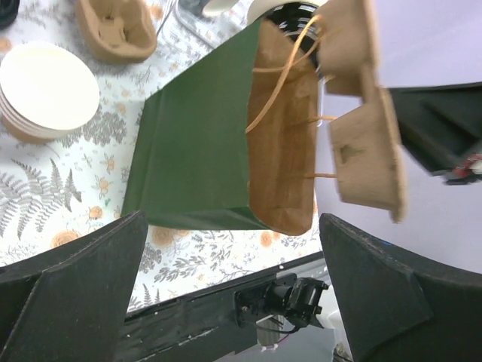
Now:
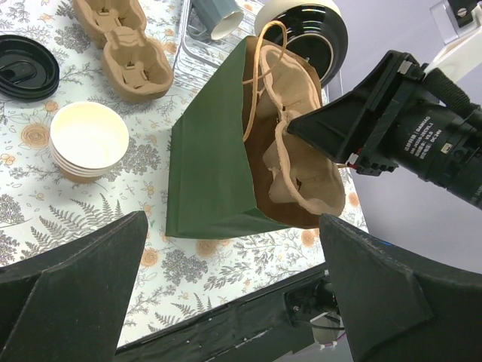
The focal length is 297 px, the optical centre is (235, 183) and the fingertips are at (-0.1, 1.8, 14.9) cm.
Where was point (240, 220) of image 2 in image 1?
[217, 215]
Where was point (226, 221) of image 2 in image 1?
[202, 214]
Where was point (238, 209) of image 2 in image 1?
[224, 204]
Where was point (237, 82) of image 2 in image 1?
[245, 67]
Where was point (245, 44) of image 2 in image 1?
[258, 27]
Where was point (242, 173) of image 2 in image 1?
[237, 166]
